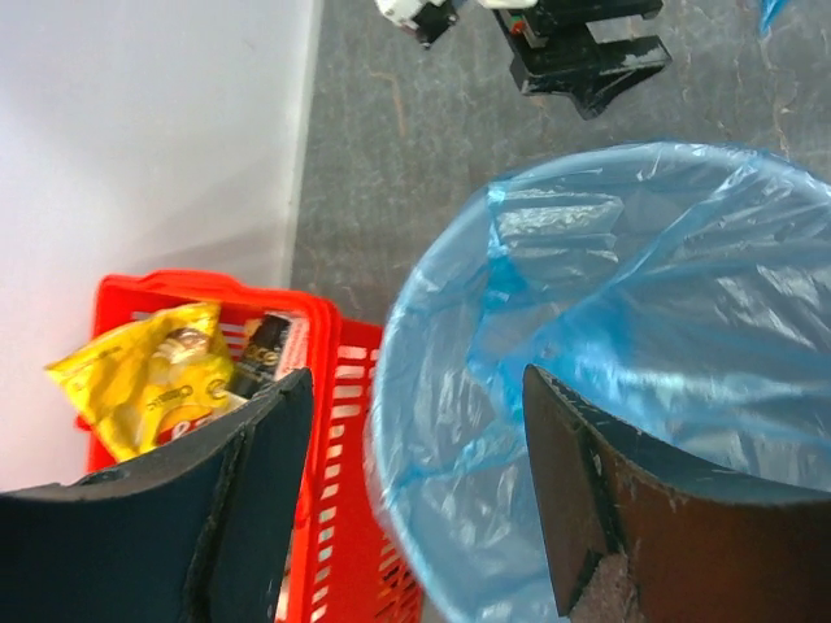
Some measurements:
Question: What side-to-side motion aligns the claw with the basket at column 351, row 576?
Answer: left 6 centimeters

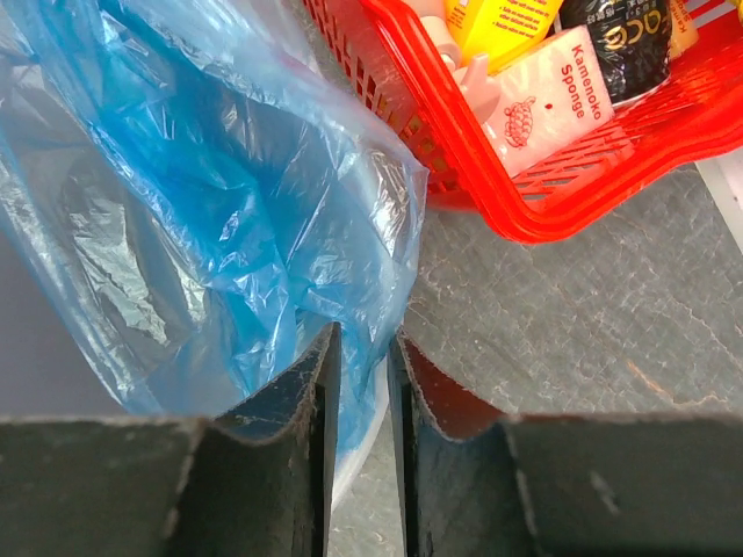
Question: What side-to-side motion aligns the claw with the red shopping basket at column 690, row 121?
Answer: right 16 centimeters

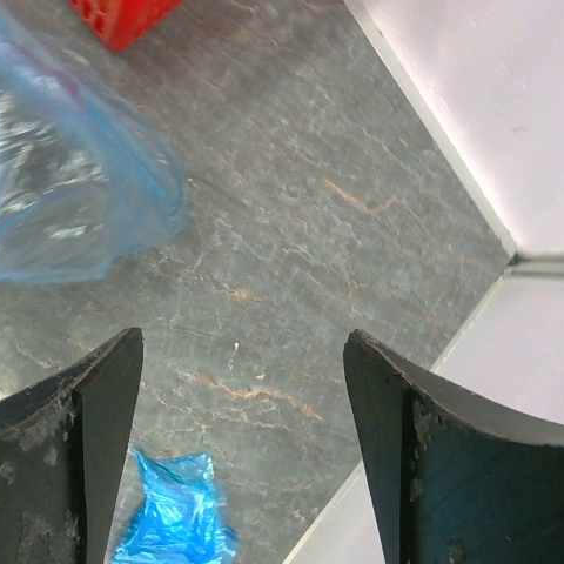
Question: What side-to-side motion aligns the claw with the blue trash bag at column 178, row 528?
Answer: left 7 centimeters

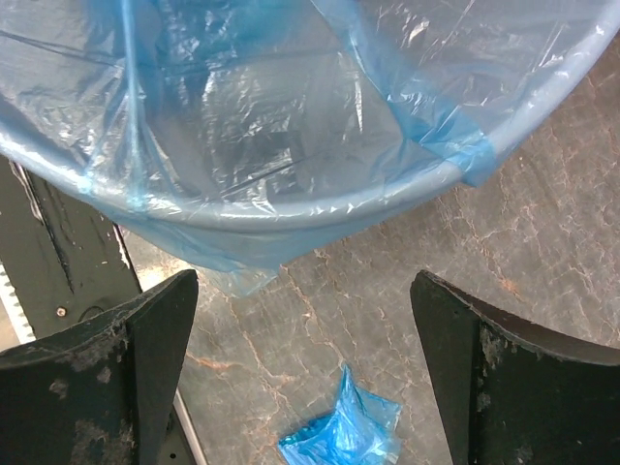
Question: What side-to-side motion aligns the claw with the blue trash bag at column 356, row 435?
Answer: right 5 centimeters

